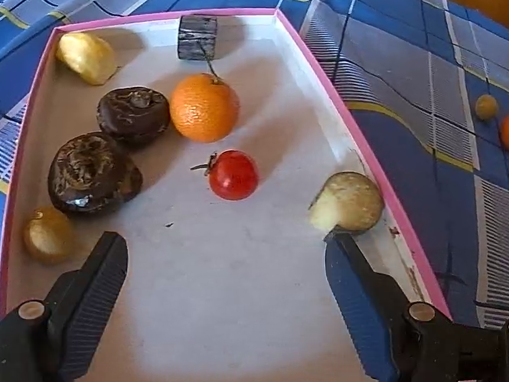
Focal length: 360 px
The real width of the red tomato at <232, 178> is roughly 1 inch.
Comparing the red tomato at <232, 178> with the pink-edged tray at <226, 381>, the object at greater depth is the red tomato.
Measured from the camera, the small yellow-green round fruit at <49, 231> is 6 inches away.
